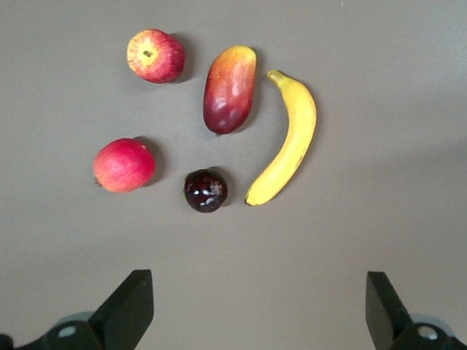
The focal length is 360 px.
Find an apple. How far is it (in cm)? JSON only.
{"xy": [154, 55], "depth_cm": 46.7}
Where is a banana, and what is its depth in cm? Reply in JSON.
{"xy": [287, 141], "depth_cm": 48.7}
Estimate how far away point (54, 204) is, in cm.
57.3
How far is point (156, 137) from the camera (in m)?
0.543
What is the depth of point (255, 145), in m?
0.529
